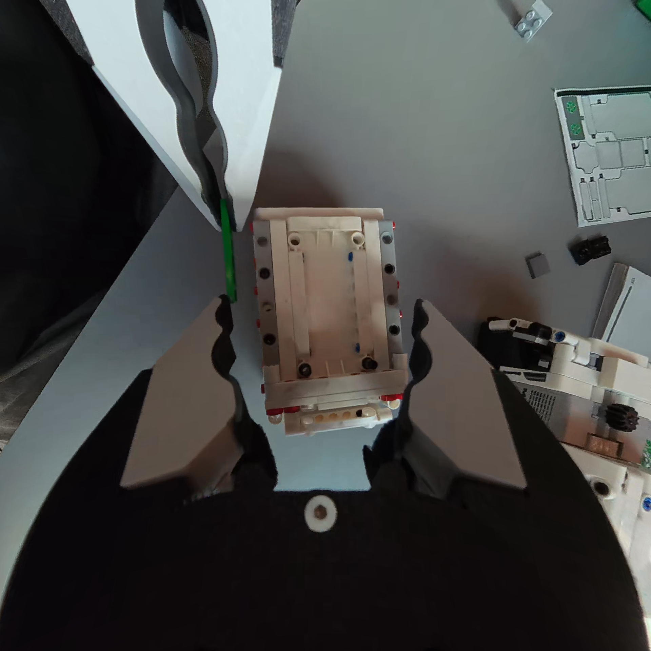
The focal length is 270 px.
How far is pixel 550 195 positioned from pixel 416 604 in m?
0.298

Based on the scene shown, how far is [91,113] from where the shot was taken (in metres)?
0.234

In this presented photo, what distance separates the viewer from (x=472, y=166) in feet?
0.712

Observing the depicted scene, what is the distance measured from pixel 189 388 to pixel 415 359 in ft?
0.260

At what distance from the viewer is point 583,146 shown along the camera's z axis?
0.766 ft

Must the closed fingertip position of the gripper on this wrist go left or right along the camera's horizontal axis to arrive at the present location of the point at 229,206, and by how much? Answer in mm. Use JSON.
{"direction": "left", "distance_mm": 43}

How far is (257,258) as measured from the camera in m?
0.134

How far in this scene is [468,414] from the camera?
0.238ft

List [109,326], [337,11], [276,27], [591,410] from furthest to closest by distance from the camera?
[337,11] > [109,326] > [591,410] > [276,27]

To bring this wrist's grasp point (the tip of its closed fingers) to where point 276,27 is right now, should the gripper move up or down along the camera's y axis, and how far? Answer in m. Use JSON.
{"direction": "up", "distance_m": 0.079}

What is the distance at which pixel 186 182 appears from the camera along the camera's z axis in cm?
11.6

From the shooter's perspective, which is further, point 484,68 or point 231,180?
point 484,68

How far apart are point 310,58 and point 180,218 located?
0.149m

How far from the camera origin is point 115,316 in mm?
171

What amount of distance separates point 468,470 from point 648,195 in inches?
13.86

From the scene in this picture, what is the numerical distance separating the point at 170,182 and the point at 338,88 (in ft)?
0.717

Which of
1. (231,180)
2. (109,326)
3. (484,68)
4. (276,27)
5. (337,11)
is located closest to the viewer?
(276,27)

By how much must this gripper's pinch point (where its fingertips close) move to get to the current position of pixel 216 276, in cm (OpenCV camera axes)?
(-7.2, -1.7, 3.0)

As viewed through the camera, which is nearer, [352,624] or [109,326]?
[352,624]

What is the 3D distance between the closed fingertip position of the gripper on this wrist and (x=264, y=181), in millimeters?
102

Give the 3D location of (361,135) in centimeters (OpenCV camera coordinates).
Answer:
(2.6, -14.0, 20.2)

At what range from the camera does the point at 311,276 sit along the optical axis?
14.0 cm

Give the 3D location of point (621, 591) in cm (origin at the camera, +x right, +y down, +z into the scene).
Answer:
(4.7, 4.3, 4.4)

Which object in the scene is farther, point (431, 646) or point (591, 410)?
point (591, 410)

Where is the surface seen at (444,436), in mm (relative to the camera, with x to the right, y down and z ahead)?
(29, 27, 67)

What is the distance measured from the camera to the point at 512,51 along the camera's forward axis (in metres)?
0.225

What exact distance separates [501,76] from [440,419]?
0.973ft
